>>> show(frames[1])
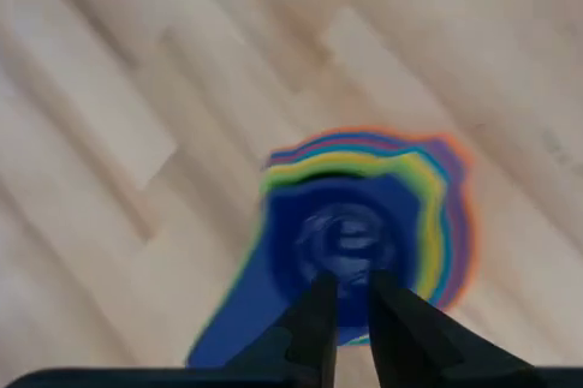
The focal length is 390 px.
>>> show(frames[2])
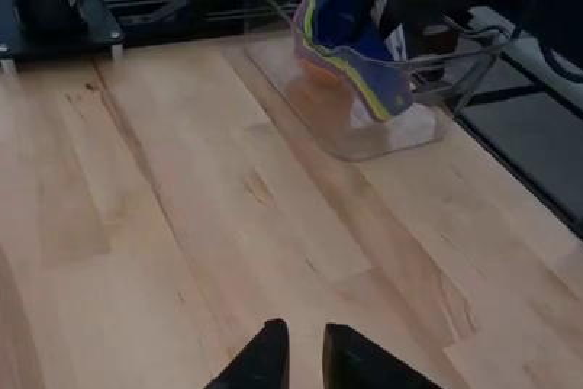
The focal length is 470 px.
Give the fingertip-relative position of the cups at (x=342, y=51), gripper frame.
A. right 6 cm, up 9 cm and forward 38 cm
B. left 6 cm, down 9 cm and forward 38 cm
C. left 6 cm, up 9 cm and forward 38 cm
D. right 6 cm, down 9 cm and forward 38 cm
A

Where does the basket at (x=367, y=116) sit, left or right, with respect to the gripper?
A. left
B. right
B

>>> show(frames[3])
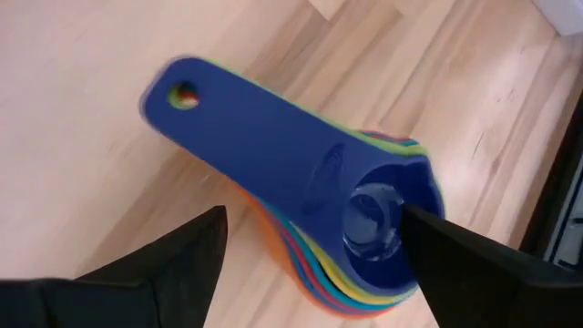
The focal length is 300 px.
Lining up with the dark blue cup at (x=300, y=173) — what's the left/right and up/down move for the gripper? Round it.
left 1 cm and up 2 cm

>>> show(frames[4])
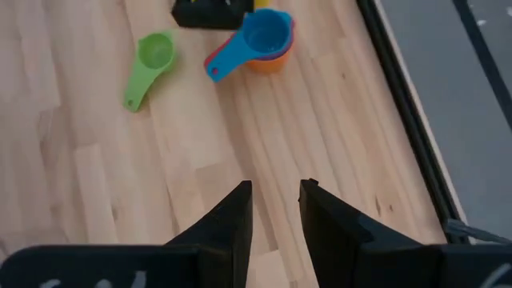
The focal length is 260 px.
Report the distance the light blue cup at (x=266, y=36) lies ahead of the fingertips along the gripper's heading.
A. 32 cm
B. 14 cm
A

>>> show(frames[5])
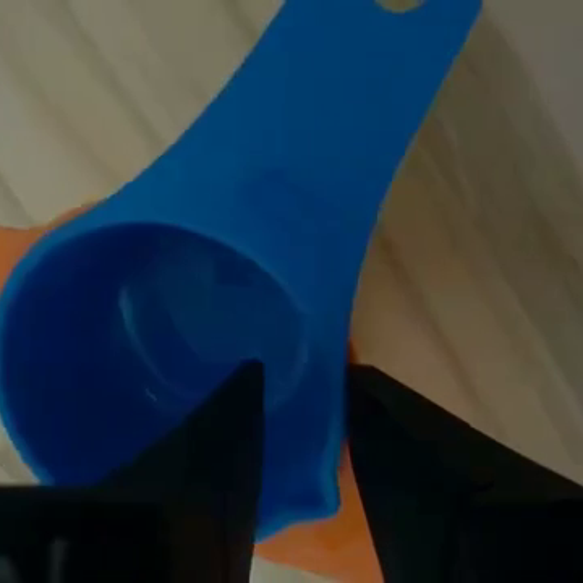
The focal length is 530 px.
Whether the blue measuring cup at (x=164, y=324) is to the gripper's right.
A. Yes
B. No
B

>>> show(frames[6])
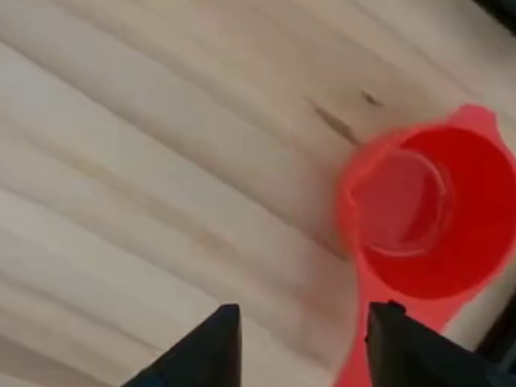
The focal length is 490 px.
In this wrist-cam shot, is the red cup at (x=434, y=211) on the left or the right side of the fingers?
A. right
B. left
A

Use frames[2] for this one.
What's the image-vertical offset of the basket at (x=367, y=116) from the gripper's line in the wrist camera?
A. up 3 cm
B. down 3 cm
A

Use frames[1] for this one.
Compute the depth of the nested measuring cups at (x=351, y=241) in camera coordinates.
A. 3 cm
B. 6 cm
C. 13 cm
C

